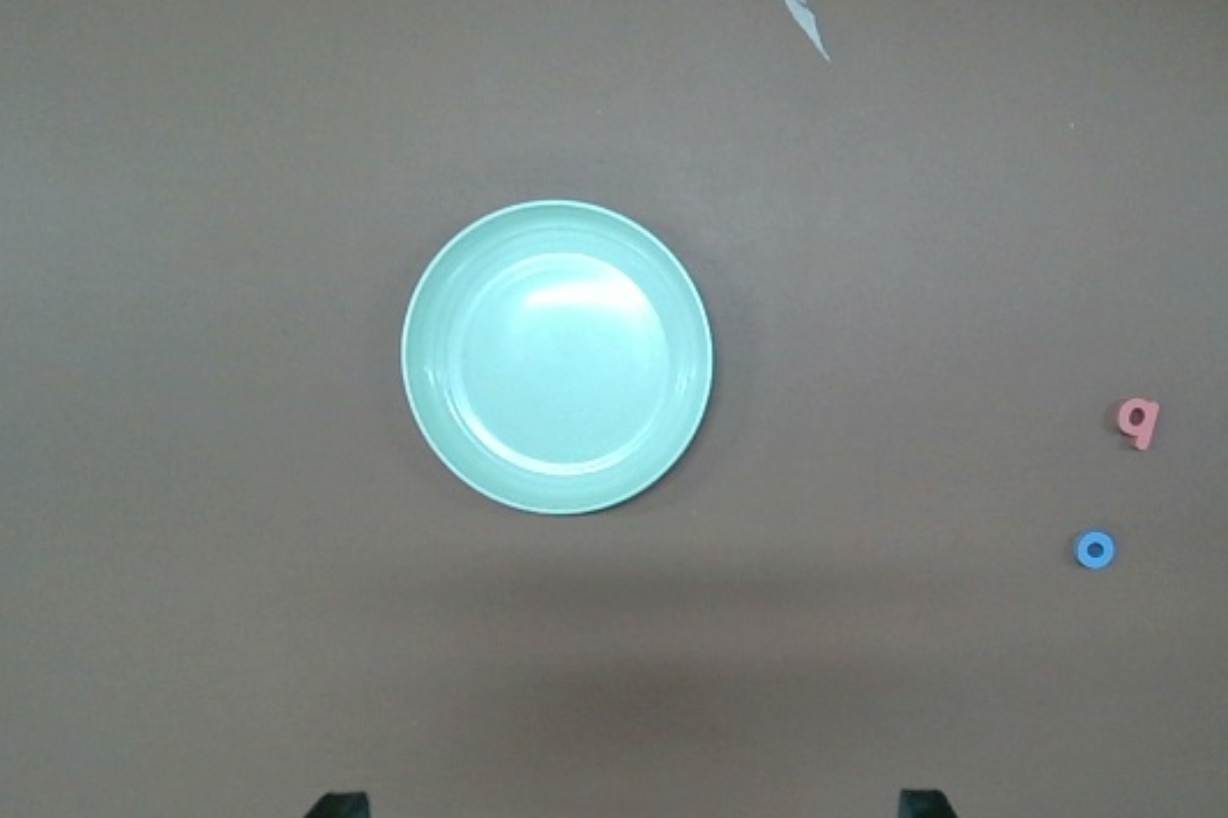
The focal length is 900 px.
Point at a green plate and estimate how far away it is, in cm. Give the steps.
Location: (556, 342)
Edge pixels: (556, 201), (556, 512)
Apparent span = 512 - 201 = 311 px
True span ~ 19.7 cm
Depth = focal length * true span / apparent span = 900 * 19.7 / 311 = 57.0 cm
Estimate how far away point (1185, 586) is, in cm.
60.5
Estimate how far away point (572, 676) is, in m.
0.615
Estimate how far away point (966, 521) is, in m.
0.600
